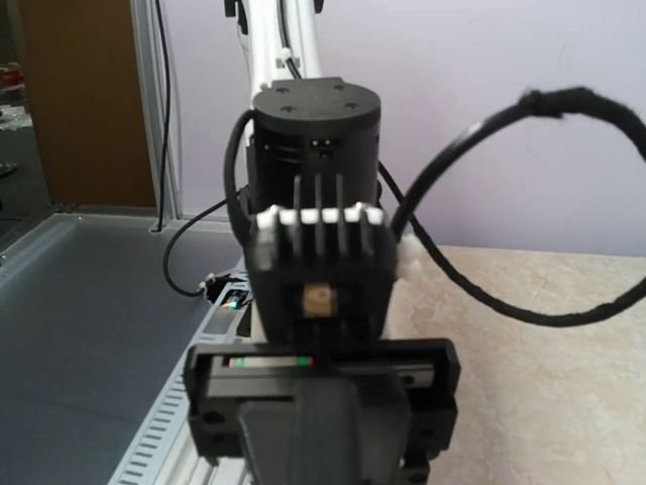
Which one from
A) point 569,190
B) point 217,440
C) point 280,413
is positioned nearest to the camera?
point 280,413

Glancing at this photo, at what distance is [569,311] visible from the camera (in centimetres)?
61.2

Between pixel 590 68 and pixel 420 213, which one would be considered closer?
pixel 590 68

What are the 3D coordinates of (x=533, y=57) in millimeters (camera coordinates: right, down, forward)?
(304, -262, 672)

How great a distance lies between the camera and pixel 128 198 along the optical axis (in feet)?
4.782

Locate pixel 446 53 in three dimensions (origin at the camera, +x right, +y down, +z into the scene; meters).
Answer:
(0.182, -0.268, 0.692)

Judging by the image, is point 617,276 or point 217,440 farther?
point 617,276

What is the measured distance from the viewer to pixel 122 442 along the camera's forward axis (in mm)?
441

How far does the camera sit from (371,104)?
216 mm

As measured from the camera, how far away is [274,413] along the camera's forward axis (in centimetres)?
16.1

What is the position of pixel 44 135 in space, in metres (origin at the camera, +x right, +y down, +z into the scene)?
(-0.818, -0.320, 1.417)

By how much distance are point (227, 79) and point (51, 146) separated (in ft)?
3.098

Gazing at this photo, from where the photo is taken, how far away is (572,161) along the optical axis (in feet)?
2.397

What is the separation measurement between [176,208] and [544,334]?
0.614 m

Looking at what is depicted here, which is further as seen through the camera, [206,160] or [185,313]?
[206,160]

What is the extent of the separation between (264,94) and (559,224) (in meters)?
0.689

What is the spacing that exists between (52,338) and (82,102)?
971 millimetres

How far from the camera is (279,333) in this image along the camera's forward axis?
0.656 ft

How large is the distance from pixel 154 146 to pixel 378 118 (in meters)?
0.653

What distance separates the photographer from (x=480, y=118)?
0.726 meters

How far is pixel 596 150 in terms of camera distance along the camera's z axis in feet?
2.350

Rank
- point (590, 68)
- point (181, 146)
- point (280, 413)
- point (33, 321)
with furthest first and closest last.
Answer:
point (181, 146), point (590, 68), point (33, 321), point (280, 413)

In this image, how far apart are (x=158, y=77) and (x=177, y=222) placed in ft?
0.804
